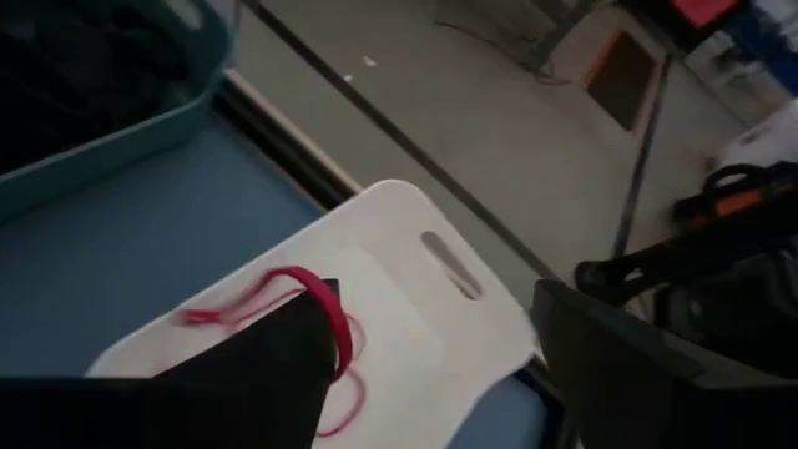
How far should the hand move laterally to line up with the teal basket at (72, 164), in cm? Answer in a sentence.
The side offset from the fingertips to the teal basket at (72, 164) works out to 18.2 centimetres to the left.
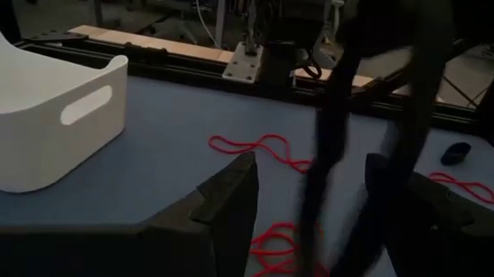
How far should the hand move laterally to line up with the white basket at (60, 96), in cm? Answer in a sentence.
The side offset from the fingertips to the white basket at (60, 96) works out to 18.5 centimetres to the left.
